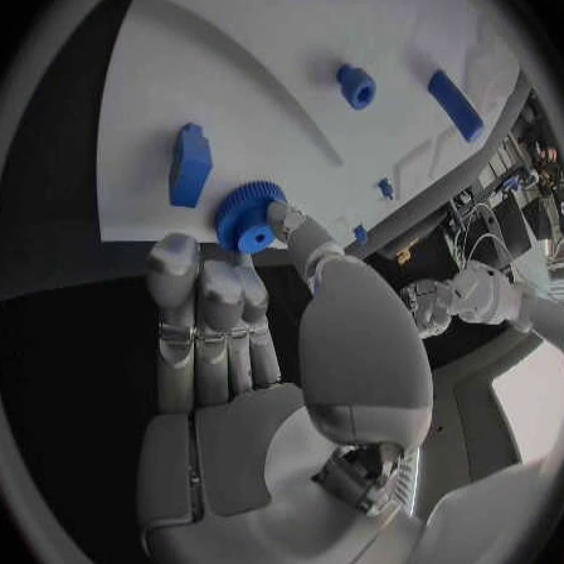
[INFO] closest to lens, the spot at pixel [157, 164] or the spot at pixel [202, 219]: The spot at pixel [157, 164]
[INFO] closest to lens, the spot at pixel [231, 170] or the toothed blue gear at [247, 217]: The spot at pixel [231, 170]
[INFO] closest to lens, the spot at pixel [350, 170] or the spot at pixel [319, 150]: The spot at pixel [319, 150]
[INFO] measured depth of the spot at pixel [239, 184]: 11 cm
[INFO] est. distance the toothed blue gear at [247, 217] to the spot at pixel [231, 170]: 4 cm
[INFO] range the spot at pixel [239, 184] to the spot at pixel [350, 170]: 10 cm
